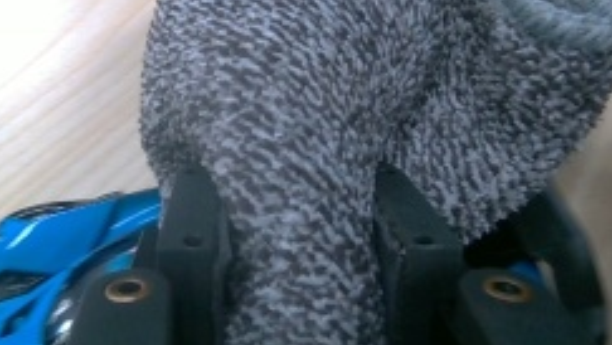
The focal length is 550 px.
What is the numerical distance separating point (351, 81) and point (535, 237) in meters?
0.053

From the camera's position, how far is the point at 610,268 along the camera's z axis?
6.67 inches

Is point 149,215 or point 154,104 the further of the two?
point 149,215

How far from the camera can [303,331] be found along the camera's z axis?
0.074 metres

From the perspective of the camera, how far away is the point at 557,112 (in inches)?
4.16

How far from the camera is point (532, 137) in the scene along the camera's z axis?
0.351 feet

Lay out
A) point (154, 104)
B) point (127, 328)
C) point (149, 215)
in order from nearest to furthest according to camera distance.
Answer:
1. point (127, 328)
2. point (154, 104)
3. point (149, 215)

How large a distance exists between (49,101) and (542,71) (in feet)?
0.471

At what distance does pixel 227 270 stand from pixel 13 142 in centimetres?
11.9

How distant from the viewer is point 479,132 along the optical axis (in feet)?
0.356

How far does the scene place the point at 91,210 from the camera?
0.420 ft

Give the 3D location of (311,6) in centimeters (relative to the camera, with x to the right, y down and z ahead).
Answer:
(0.1, -2.9, 9.5)

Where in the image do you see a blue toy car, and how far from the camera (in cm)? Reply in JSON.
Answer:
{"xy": [34, 270], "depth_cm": 12.2}

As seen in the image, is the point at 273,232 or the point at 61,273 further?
the point at 61,273

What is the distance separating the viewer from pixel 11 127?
0.165 m

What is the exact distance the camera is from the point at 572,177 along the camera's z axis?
184 millimetres

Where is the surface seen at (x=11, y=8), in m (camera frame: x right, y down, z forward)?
(-0.109, -0.061, 0.189)

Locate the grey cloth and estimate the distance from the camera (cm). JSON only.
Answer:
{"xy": [356, 94], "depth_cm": 9.4}

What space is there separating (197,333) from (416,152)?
56mm
